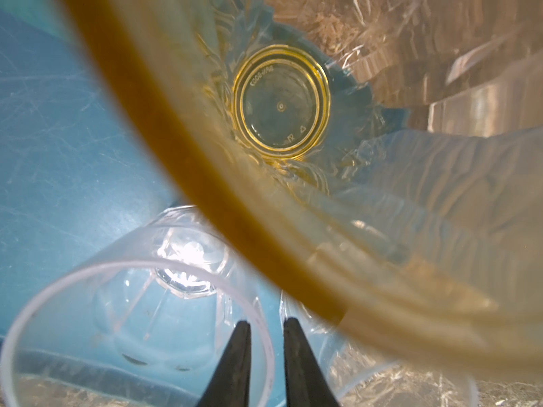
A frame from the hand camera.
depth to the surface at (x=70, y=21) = 0.118 m
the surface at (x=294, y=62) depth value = 0.142 m
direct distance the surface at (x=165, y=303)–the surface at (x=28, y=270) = 0.090 m
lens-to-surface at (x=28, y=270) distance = 0.147 m
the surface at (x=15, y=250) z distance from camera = 0.143 m
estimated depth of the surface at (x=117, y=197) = 0.144 m
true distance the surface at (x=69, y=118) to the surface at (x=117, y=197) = 0.049 m
